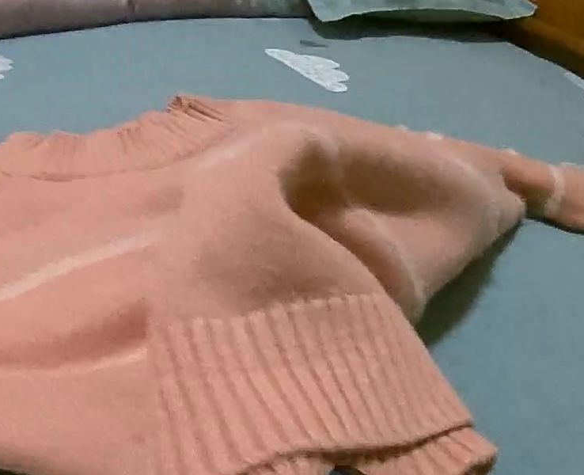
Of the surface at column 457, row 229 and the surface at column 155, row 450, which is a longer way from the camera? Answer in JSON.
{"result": "surface at column 457, row 229"}
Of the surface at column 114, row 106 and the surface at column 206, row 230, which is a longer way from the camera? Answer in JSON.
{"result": "surface at column 114, row 106"}
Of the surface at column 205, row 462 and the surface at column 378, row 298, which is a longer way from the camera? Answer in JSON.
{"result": "surface at column 378, row 298"}
